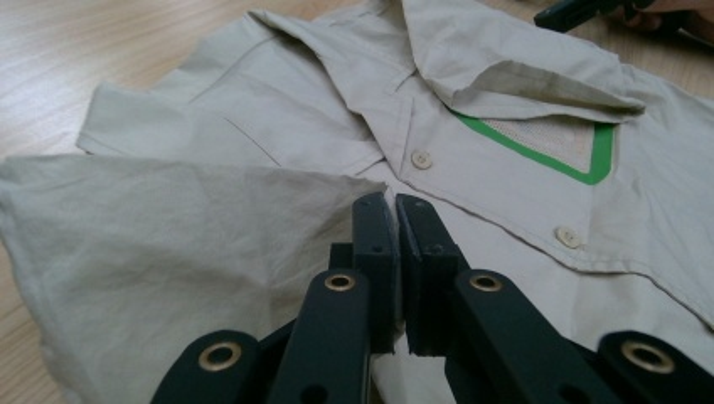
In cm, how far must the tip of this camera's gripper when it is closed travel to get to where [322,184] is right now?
4.2

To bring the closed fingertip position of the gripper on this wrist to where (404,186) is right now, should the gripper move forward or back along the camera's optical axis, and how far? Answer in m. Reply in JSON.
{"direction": "forward", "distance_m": 0.059}

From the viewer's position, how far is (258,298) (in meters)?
0.12

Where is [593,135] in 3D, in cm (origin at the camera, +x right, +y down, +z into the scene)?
(14.5, -4.1, 22.2)

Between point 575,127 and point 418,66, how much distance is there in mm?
104

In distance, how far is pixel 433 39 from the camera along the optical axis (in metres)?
0.23

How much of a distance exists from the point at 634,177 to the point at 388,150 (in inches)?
5.14

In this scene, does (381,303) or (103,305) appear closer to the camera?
(381,303)

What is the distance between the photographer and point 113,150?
0.489 ft

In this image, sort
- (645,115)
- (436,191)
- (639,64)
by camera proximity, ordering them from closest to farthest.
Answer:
(436,191), (645,115), (639,64)

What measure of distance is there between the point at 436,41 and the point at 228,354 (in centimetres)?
22.3

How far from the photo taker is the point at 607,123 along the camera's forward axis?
230 millimetres

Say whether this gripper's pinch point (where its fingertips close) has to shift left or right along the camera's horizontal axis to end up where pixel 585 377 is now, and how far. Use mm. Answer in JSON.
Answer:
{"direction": "right", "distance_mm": 21}

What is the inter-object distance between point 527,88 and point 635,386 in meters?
0.21

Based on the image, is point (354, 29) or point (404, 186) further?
point (354, 29)

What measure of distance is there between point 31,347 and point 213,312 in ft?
0.15

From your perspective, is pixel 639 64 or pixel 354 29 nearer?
pixel 354 29

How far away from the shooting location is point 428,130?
196 millimetres

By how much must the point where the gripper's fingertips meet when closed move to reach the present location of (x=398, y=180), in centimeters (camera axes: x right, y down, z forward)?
(1.0, -1.8, 6.0)

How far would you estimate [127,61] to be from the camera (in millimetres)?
218

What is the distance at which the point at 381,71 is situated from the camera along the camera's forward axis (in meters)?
0.23

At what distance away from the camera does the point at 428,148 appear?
18.9 centimetres

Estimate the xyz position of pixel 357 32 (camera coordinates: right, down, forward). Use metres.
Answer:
(0.001, -0.120, 0.258)

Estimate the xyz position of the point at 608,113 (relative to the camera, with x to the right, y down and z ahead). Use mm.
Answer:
(158, -56, 227)

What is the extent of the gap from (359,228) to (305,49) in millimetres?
180

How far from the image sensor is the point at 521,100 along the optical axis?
0.22 metres

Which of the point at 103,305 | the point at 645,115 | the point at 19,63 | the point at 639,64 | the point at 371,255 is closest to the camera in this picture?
the point at 371,255
